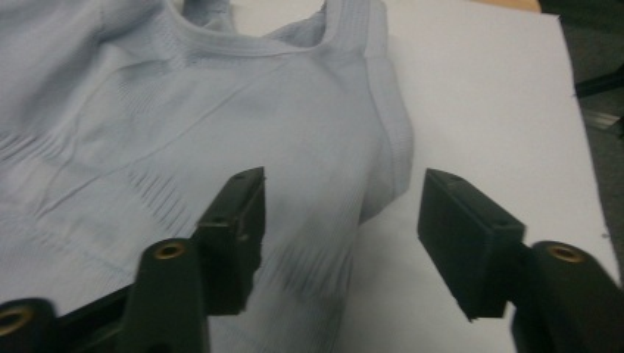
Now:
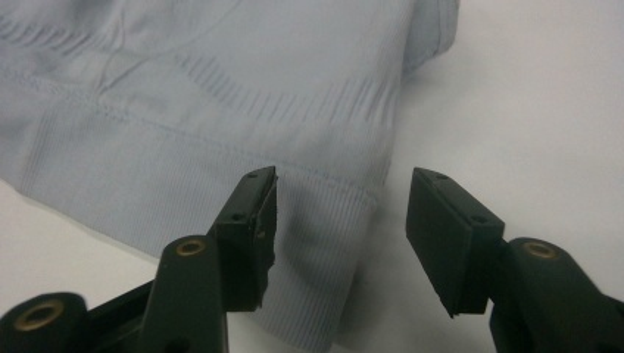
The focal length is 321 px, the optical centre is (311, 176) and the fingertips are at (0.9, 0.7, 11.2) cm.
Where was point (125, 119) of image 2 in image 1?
[66, 248]
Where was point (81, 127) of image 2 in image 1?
[13, 254]
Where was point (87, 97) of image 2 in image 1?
[24, 220]
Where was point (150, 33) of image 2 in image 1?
[105, 143]
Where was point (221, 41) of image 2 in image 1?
[179, 159]
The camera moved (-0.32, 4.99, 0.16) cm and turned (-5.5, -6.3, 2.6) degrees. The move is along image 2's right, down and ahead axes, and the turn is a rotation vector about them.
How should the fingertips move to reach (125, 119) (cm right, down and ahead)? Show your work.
Same point in image 1: (66, 248)
Lens distortion: small
Corrected for the turn = (66, 248) rotated by (5.5, 6.3, -2.6) degrees = (124, 222)
Disparity in y = 222 - 119 = 103 px
Pixels from centre = 222 - 176 = 46 px
Depth = (focal length · move down - pixels from centre · move ahead) / disparity = (321 · 4.99 - 46 · 0.16) / 103 = (1601.79 - 7.36) / 103 = 1594.43 / 103 = 15.5 cm
Right of the camera = (x - centre x) · depth / focal length = (125 - 311) · 15.5 / 321 = -9.0 cm
Down from the camera = (y - centre y) · depth / focal length = (119 - 176) · 15.5 / 321 = -2.8 cm
Offset = (right, down, depth) - fingertips = (-9.0, -2.8, 15.5) - (0.9, 0.7, 11.2) = (-9.9, -3.5, 4.3) cm
Between the fingers? no
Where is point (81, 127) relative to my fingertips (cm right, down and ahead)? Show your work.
Same point in image 1: (13, 254)
Lens distortion: small
Corrected for the turn = (13, 254) rotated by (5.5, 6.3, -2.6) degrees = (80, 228)
Disparity in y = 228 - 127 = 101 px
Pixels from centre = 228 - 176 = 52 px
Depth = (focal length · move down - pixels from centre · move ahead) / disparity = (321 · 4.99 - 52 · 0.16) / 101 = (1601.79 - 8.32) / 101 = 1593.47 / 101 = 15.8 cm
Right of the camera ≈ -11.5 cm
Down from the camera ≈ -2.4 cm
Offset = (right, down, depth) - fingertips = (-11.5, -2.4, 15.8) - (0.9, 0.7, 11.2) = (-12.4, -3.1, 4.6) cm
Between the fingers? no
